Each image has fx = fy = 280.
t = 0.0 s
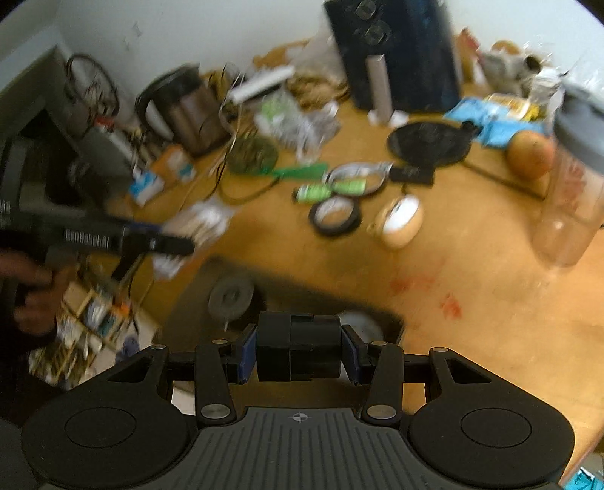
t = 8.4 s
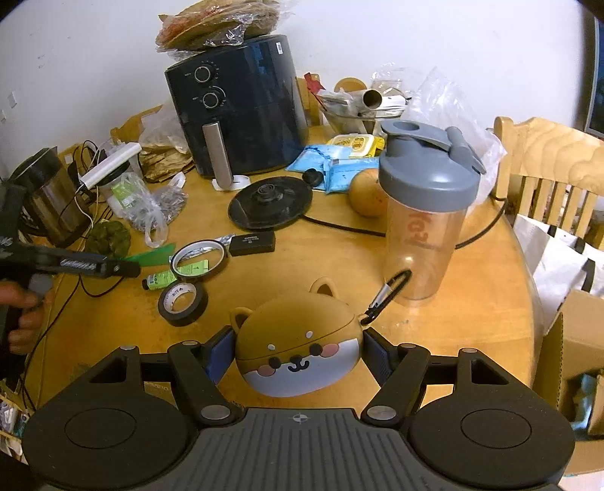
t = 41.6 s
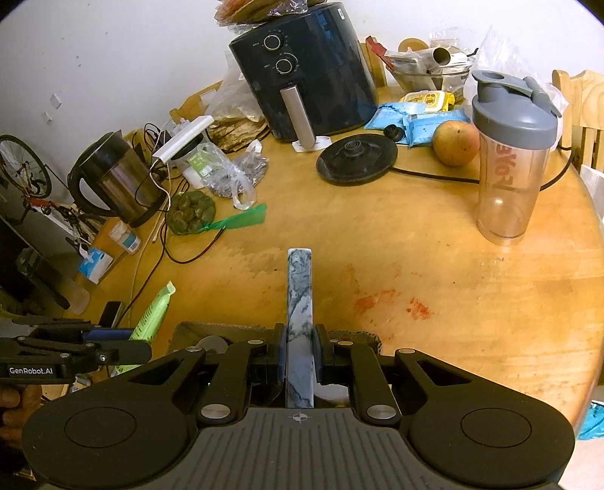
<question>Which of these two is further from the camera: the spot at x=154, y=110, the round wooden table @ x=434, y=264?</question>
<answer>spot at x=154, y=110</answer>
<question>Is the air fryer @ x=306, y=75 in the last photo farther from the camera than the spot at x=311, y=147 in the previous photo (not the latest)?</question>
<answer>No.</answer>
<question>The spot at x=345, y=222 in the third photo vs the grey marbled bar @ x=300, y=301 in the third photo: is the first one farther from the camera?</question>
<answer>Yes.</answer>
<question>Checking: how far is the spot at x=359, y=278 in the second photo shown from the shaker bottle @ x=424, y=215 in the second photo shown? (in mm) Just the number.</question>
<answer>158</answer>
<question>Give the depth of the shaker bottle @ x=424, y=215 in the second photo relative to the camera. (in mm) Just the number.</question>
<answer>210</answer>
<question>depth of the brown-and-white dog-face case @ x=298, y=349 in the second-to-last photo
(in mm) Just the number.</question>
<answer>108</answer>
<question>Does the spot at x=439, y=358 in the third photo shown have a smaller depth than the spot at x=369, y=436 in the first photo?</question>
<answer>No.</answer>
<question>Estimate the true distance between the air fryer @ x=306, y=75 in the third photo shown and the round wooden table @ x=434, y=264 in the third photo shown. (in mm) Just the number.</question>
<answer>414</answer>
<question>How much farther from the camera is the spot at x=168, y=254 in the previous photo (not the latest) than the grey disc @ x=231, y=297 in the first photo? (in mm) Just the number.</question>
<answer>143</answer>
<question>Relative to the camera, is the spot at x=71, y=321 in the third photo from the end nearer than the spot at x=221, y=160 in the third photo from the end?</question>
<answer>No.</answer>
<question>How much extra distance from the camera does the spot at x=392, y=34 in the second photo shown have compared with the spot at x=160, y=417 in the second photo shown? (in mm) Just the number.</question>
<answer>470</answer>
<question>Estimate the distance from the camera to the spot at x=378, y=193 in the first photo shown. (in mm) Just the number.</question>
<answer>394</answer>
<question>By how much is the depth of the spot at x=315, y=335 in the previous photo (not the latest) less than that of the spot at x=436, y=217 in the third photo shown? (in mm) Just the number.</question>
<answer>237</answer>
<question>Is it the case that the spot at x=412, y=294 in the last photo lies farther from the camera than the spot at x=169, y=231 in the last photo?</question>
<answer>No.</answer>
